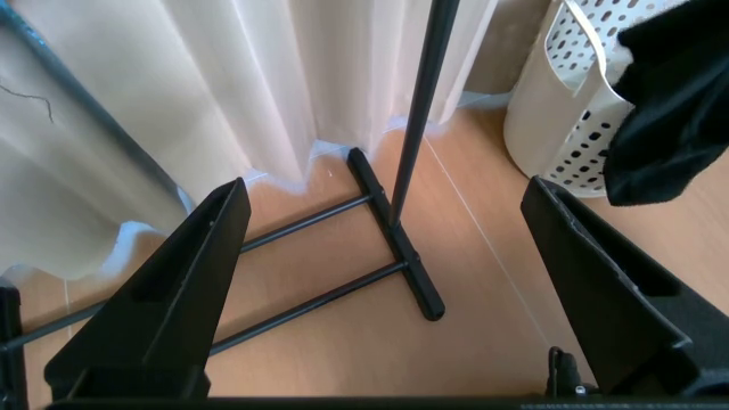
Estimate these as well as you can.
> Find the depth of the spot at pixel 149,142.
54.2 centimetres
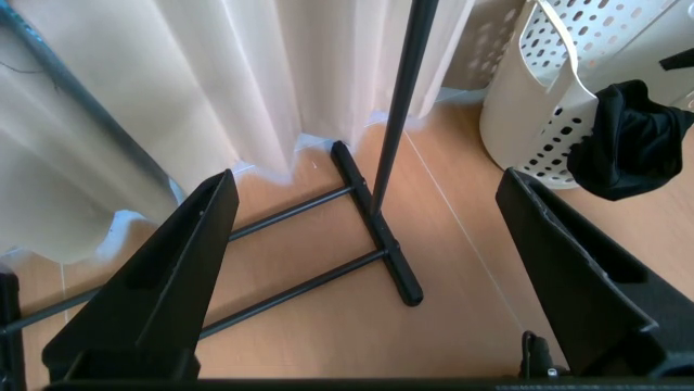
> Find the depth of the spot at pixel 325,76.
66.2 centimetres
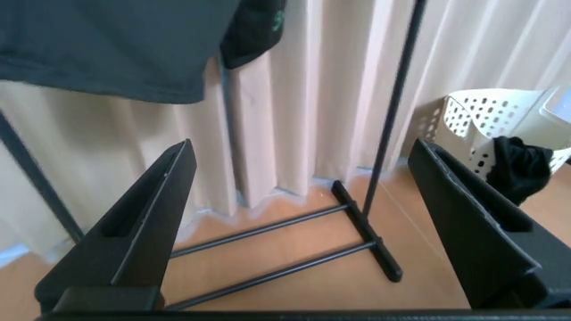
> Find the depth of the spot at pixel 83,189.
82.1 centimetres
